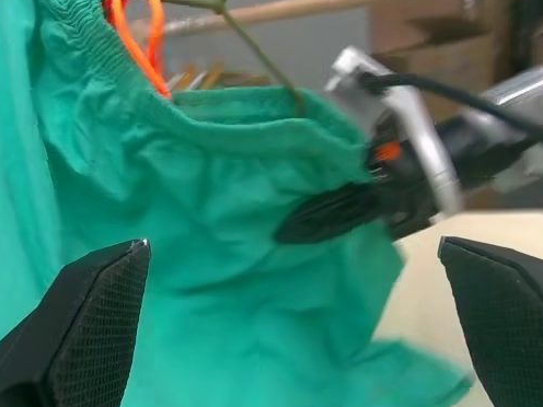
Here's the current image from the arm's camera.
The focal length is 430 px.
Need depth of the spot at x=487, y=132 from the camera. Use cm.
26.0 cm.
Need depth of the spot at x=252, y=376 from the camera. Use cm.
31.3 cm.
Need depth of the spot at x=472, y=277 from the camera. Use cm.
9.2 cm.
Need depth of the spot at x=383, y=233 from the camera. Use cm.
31.0 cm.
